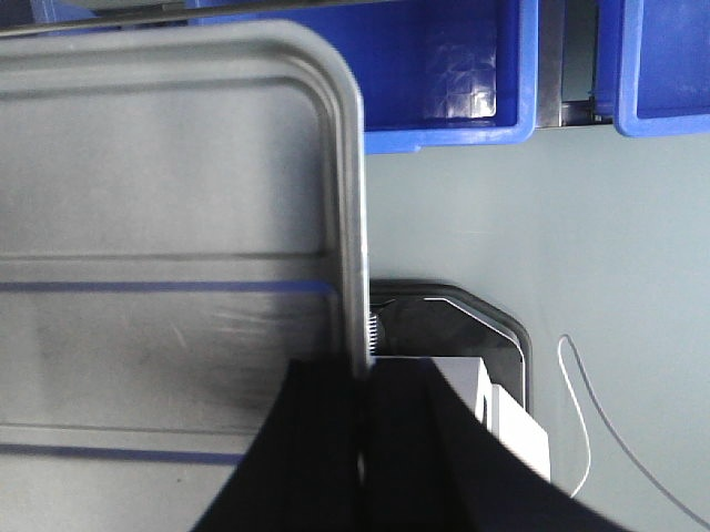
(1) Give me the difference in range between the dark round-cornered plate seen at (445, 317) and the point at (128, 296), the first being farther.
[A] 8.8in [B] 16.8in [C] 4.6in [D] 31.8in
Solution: [D] 31.8in
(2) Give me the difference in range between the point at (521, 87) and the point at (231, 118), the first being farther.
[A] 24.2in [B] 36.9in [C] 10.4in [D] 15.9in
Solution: [D] 15.9in
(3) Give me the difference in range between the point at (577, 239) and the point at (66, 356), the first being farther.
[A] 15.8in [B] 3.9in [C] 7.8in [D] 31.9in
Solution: [D] 31.9in
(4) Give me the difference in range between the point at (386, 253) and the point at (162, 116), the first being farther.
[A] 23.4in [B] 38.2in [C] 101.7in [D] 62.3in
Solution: [B] 38.2in
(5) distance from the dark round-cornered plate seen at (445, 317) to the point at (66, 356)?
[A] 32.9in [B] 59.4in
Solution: [A] 32.9in
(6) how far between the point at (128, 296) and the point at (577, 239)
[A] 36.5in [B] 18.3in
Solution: [A] 36.5in
